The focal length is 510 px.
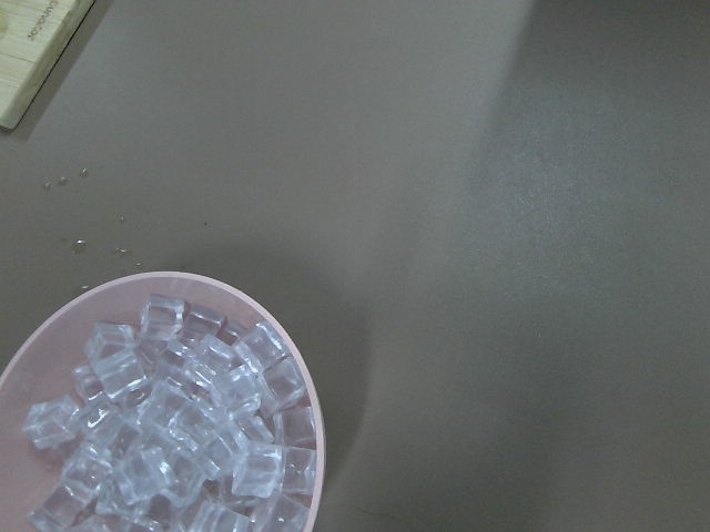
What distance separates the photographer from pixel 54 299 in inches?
16.39

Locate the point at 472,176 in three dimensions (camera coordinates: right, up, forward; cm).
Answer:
(8.6, 6.5, 38.3)

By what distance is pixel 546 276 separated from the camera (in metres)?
0.35

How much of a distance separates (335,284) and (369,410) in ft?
0.30

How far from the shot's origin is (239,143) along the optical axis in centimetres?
42.9

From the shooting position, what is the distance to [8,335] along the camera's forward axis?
1.359 ft

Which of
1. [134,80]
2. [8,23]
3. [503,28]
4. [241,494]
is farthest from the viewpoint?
[8,23]

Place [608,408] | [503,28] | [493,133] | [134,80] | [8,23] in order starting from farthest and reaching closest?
[8,23]
[134,80]
[503,28]
[493,133]
[608,408]

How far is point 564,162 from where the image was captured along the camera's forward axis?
1.225 feet

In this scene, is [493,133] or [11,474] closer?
[11,474]

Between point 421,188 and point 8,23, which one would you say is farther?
point 8,23

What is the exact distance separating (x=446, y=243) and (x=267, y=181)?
152 millimetres

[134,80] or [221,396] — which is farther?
[134,80]

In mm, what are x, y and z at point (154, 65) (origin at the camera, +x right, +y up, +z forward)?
(-186, 183, 472)

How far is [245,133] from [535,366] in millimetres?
290

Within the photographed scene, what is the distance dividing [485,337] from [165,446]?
0.21m

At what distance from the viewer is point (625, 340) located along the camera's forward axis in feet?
1.08

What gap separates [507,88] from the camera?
40.0 cm

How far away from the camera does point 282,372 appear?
0.973 feet

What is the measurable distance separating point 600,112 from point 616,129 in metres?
0.02

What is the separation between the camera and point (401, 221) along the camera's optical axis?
0.38 meters

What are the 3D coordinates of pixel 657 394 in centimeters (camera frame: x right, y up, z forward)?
(18.6, -8.0, 31.7)

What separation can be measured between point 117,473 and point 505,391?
23.6cm
